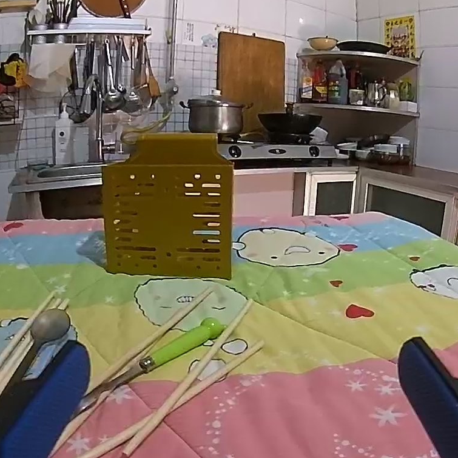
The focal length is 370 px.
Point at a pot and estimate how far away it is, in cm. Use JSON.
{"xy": [212, 116], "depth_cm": 153.8}
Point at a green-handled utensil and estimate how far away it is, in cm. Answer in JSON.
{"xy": [208, 329], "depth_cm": 30.8}
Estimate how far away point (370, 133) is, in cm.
231.9
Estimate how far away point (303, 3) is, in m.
2.039
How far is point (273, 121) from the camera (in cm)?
174.0
